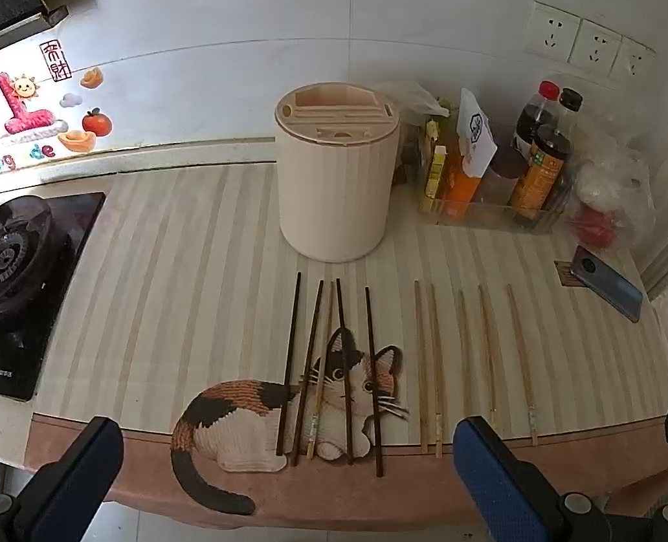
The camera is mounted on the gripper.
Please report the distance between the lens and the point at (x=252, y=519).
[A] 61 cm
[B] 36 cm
B
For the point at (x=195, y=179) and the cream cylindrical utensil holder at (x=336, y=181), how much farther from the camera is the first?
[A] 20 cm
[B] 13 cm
A
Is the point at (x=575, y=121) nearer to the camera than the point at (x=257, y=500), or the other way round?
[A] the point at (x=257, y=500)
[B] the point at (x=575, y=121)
A
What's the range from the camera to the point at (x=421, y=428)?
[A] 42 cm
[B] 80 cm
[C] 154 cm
A
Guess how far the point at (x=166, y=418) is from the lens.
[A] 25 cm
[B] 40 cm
B
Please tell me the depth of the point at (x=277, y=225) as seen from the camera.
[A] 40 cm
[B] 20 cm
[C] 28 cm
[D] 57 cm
D
